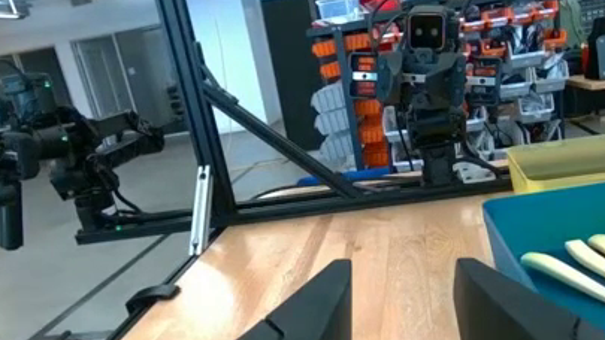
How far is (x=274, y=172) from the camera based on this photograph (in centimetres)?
376.7

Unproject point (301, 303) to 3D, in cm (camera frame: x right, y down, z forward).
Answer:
(0.0, 2.2, 8.0)

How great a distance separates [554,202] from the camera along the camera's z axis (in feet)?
1.58

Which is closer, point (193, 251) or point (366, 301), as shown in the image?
point (366, 301)

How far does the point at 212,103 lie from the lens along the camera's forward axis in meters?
0.77

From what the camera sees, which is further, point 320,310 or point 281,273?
point 281,273

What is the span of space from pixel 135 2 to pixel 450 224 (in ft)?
16.07

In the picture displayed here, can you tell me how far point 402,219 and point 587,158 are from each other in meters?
0.28

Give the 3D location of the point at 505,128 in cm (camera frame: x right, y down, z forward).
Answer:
(95.0, -19.2, 217.8)

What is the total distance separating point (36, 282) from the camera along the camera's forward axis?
9.679ft

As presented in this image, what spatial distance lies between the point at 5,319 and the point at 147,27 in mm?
3183

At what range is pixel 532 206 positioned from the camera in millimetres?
487

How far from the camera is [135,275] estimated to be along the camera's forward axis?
2.83 metres

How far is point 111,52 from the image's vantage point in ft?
16.28

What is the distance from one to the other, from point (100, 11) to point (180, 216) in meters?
4.65

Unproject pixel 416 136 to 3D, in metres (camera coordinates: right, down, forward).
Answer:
(0.174, -0.051, 0.724)

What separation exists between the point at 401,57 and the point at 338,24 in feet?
6.89

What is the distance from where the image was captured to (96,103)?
5.05 meters

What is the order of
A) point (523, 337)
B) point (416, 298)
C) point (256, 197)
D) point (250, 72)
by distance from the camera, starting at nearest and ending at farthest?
point (523, 337) → point (416, 298) → point (256, 197) → point (250, 72)

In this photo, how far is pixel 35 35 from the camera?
16.186 feet

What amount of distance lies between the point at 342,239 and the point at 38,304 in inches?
99.64

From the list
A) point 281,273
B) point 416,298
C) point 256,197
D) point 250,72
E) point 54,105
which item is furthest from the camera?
point 250,72

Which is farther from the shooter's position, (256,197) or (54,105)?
(256,197)
